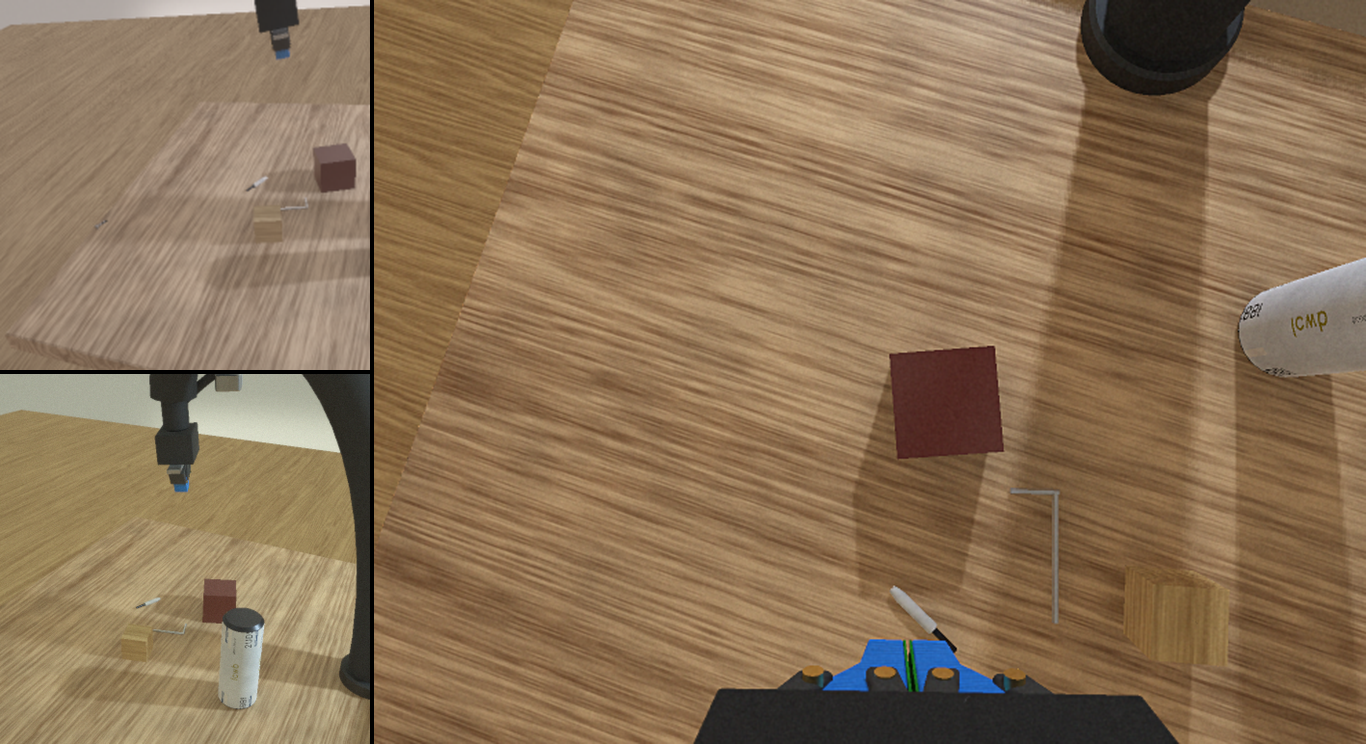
Operator: What's the range from the camera to the plug seen at [919, 615] (metres)? Roughly is fine. Leave out the unit.
Robot: 0.36
Operator: If you measured straight from the spot at pixel [960, 22] to the hex key seen at [1055, 540] with a ruler, what would you get (metres)? Roughly is fine. Leave out the unit.
Robot: 0.32
Operator: Camera-to-hex key seen at [1055, 540] range (metres)? Roughly is fine. Leave out the unit.
Robot: 0.36
Operator: Of the cube seen at [946, 402] and the spot at pixel [960, 22], which lies nearer to the camera?
Robot: cube seen at [946, 402]
Operator: Do you think the spot at pixel [978, 364] or the spot at pixel [1365, 56] is closer to the camera?
Robot: spot at pixel [978, 364]
Operator: From the camera's point of view, how much farther is the spot at pixel [391, 122] than the block seen at [1175, 617] (metres)? Roughly is fine. Leave out the unit.
Robot: 1.05
